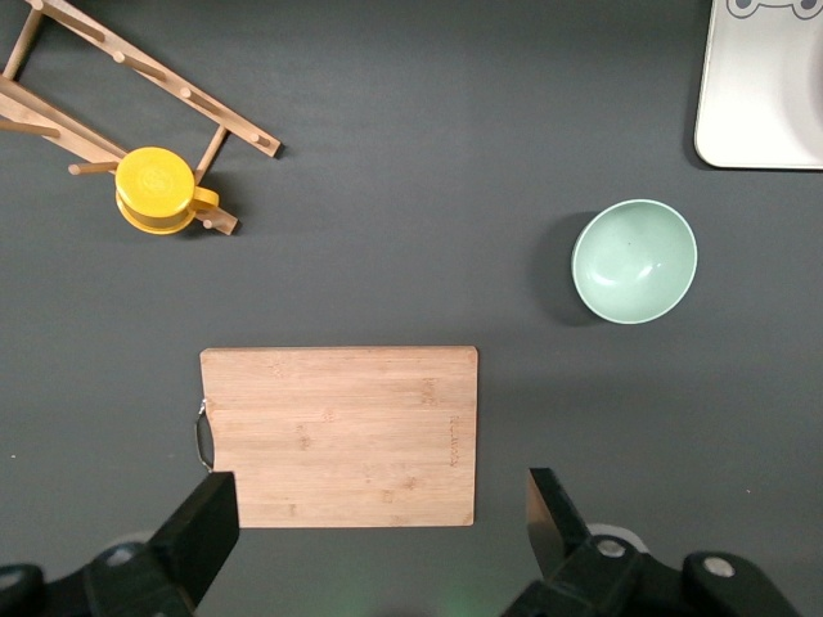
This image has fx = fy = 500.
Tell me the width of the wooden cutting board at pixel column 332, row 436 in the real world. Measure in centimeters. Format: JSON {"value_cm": 32.5}
